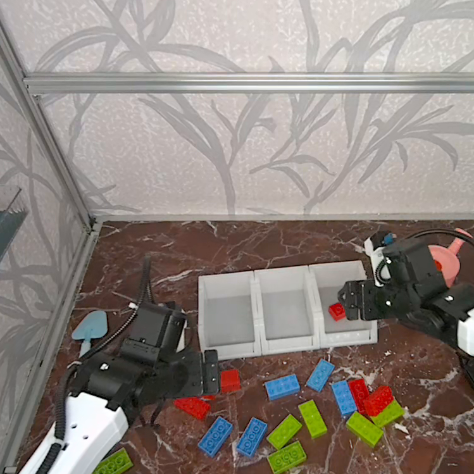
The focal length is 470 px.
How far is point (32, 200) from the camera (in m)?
1.03
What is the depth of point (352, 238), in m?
1.19
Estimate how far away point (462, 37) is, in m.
0.92
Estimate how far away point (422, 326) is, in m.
0.63
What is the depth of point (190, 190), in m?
1.21
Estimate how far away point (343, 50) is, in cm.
93.7
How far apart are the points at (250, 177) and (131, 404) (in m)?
0.76
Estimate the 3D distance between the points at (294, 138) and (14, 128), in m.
0.60
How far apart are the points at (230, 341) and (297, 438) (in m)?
0.24
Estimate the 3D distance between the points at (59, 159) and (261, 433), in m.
0.77
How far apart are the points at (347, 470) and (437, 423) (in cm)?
19.8
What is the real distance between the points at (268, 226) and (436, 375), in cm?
54.8
